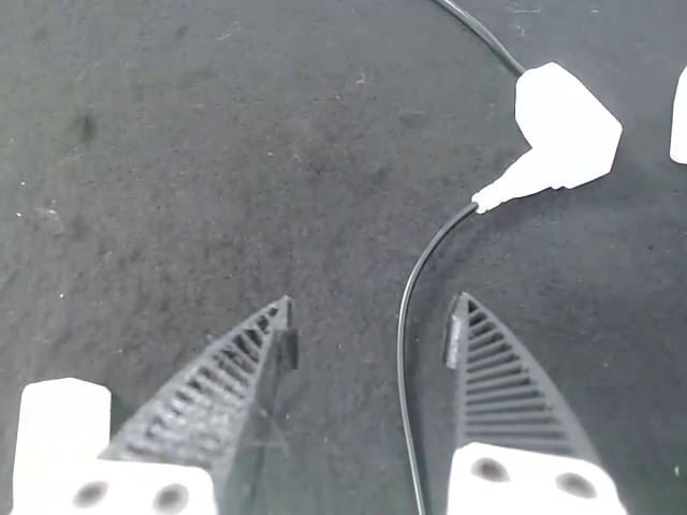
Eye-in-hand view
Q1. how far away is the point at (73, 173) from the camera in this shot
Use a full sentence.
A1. Seen from the camera, the point at (73, 173) lies at a depth of 26.7 centimetres.

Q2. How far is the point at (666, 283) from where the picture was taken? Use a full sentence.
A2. From where the picture was taken, the point at (666, 283) is about 17.8 centimetres away.

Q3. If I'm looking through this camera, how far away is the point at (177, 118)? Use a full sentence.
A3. The camera is separated from the point at (177, 118) by 27.0 centimetres.

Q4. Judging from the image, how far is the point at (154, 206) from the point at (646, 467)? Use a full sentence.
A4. Going straight from the point at (154, 206) to the point at (646, 467) covers 23.0 centimetres.

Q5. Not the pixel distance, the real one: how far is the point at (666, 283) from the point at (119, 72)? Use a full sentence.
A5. The distance separating the point at (666, 283) and the point at (119, 72) is roughly 30.3 centimetres.

